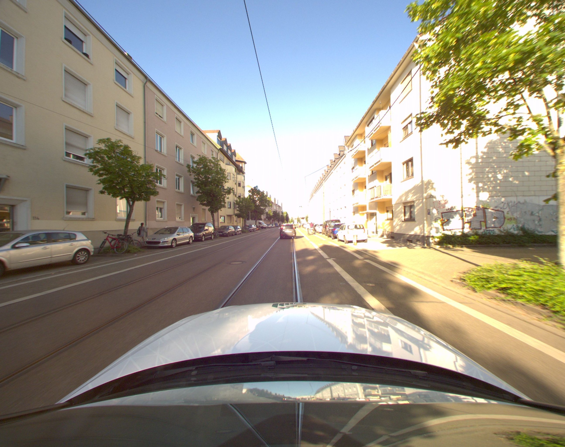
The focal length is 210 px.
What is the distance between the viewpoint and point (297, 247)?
1322cm

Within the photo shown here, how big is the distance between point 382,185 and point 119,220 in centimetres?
1935

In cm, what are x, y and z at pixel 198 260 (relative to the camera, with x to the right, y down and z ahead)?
(-377, 161, 902)

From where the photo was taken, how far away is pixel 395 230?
627 inches

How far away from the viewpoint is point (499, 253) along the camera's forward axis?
8.53 m

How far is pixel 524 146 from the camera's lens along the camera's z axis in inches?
170

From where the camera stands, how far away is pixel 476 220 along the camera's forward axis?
1171cm

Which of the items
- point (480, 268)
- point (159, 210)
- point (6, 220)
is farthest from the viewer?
point (159, 210)

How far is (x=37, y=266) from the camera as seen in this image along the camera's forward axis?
722 centimetres

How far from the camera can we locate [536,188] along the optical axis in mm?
11580

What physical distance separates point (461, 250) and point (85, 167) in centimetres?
2054

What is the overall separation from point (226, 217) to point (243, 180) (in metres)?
13.4

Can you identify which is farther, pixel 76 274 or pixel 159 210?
pixel 159 210

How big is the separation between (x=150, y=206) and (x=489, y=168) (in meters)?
24.0

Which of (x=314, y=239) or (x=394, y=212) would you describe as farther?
(x=314, y=239)

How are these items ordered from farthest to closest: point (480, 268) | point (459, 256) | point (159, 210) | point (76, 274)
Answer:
1. point (159, 210)
2. point (459, 256)
3. point (76, 274)
4. point (480, 268)

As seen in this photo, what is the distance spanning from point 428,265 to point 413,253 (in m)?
2.44

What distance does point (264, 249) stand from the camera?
40.7 ft

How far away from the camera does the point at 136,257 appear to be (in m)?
10.7

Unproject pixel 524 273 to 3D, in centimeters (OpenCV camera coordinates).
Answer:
(469, 99, 416)

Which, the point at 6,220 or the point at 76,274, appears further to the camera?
the point at 6,220

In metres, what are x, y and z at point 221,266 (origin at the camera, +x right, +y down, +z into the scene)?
(-2.36, 1.58, 7.66)

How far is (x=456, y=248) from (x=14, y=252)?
1734 cm
